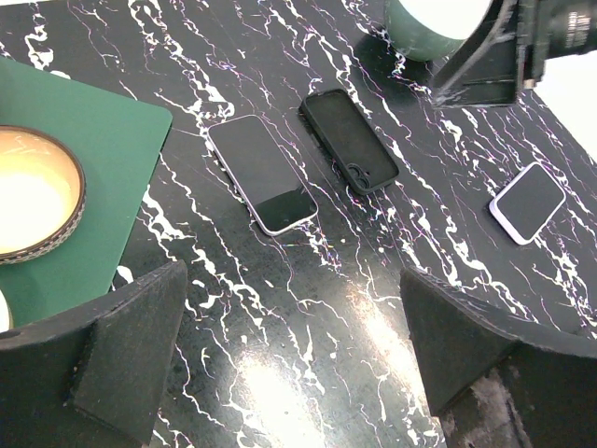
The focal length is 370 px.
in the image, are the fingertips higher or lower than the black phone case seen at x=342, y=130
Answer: lower
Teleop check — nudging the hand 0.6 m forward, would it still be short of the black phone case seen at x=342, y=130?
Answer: no
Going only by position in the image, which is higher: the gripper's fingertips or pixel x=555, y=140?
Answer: pixel x=555, y=140
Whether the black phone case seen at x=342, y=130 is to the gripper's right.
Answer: yes
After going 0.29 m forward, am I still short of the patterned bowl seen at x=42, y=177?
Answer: no
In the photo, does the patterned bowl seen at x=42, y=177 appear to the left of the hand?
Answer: yes
